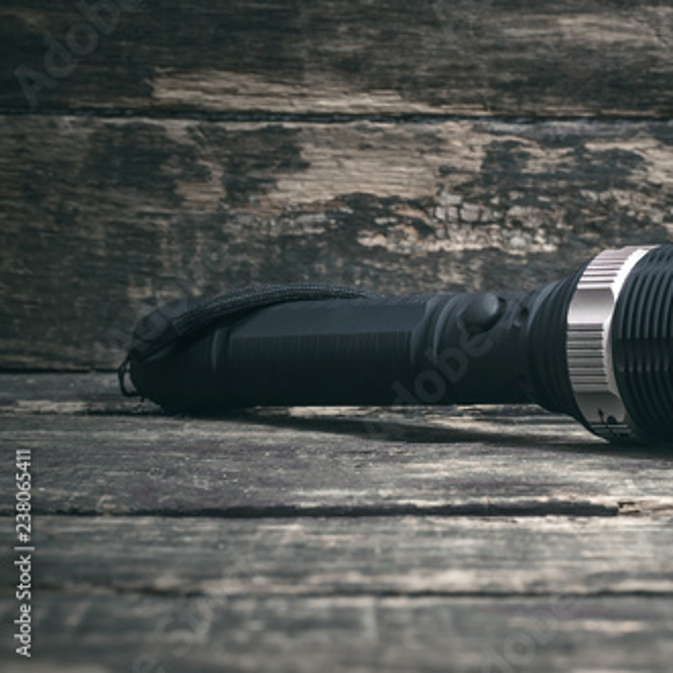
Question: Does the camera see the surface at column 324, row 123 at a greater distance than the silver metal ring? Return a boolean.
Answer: true

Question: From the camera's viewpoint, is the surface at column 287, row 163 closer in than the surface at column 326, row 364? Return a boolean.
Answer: false

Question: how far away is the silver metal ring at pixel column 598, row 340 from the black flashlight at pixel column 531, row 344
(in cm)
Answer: 1.9 centimeters

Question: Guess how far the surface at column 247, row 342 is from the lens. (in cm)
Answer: 34.4 centimeters

